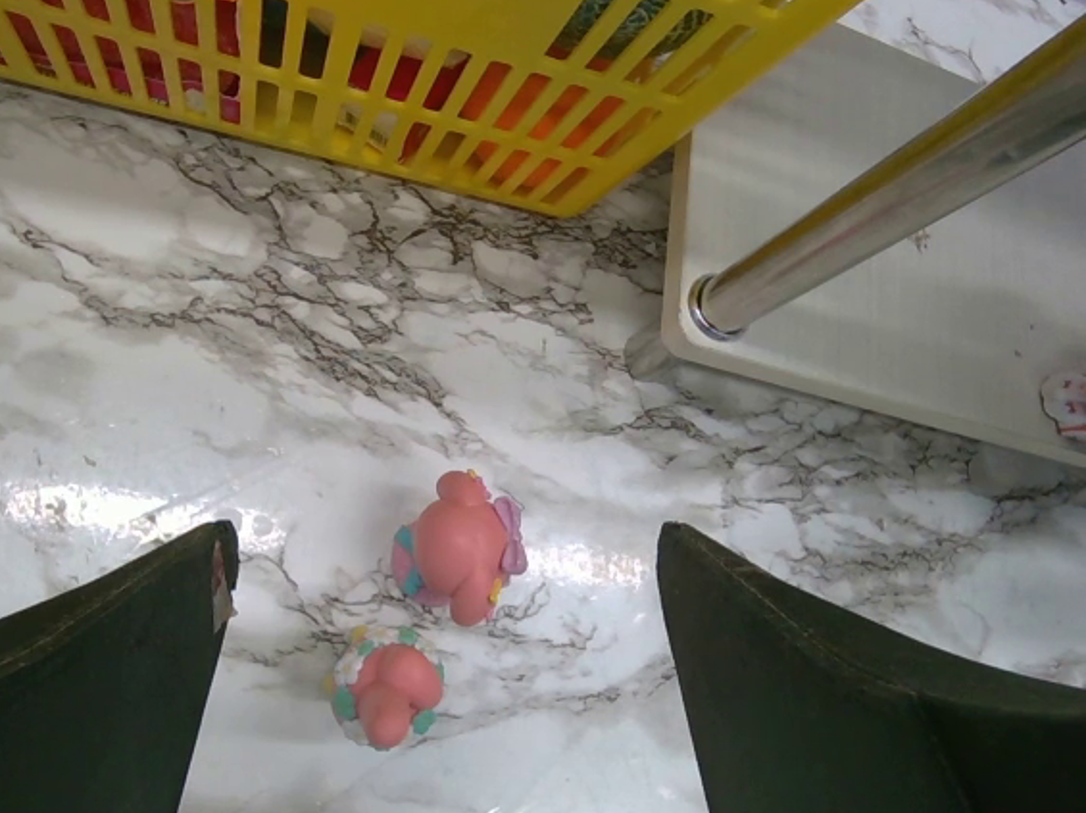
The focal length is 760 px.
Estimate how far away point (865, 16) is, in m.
0.488
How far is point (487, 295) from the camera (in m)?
0.366
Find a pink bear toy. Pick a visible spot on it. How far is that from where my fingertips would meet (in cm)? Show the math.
Where the fingertips would meet: pixel (443, 544), depth ≈ 14.9 cm
Pink bear toy: pixel (460, 554), depth ≈ 27.9 cm
Ahead = object depth − fingertip depth = 27.9 − 14.9 = 13.0 cm
Right of the fingertips ≈ 0.1 cm
Down from the fingertips ≈ 2.0 cm
Distance = √(ahead² + right² + down²) = √(13.0² + 0.1² + 2.0²) = 13.2 cm
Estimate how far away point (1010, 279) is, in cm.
38.4
